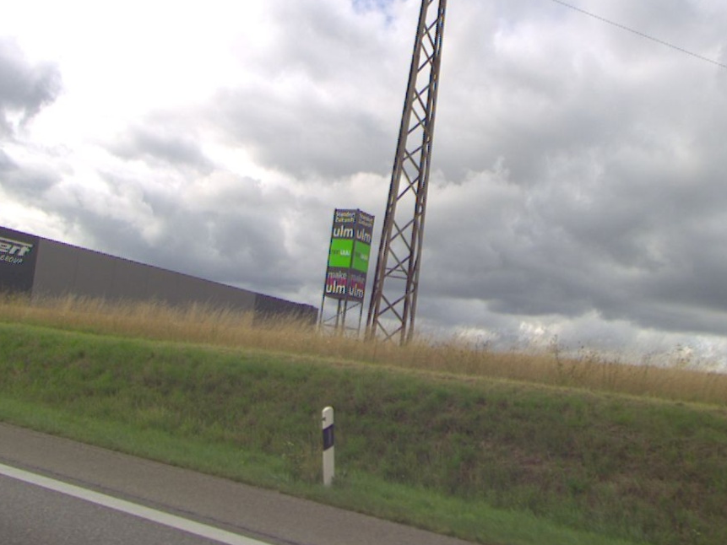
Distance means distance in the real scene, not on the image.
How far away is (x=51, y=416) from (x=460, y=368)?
280 inches

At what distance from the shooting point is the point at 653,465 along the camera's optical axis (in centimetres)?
993

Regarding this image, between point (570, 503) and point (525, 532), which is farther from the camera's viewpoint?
point (570, 503)

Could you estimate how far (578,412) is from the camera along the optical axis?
11.1 metres

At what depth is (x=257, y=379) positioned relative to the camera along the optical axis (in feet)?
46.1

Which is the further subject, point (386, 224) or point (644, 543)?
point (386, 224)

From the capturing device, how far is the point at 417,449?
1120 cm

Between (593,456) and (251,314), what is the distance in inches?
550

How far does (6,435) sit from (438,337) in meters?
9.91

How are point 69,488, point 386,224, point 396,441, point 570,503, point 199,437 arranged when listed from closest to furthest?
1. point 69,488
2. point 570,503
3. point 396,441
4. point 199,437
5. point 386,224

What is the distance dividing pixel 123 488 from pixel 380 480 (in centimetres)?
376

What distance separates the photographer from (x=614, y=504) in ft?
30.8

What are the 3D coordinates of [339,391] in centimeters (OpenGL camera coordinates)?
(-38, -181, -1313)

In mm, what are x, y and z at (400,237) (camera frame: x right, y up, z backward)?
(943, 832, -20883)

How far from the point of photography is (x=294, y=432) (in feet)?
40.1

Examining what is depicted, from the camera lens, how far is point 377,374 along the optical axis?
13.6 metres

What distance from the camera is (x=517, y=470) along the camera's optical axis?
34.0 ft

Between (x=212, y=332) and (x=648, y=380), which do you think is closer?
(x=648, y=380)

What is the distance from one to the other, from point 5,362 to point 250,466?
8.96 meters

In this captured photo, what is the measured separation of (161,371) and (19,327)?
226 inches

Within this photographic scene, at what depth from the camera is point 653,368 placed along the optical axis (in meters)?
14.6

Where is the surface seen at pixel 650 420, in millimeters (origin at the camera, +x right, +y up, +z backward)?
(3783, -1865, -10736)

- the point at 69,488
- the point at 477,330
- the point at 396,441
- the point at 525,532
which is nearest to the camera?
the point at 69,488
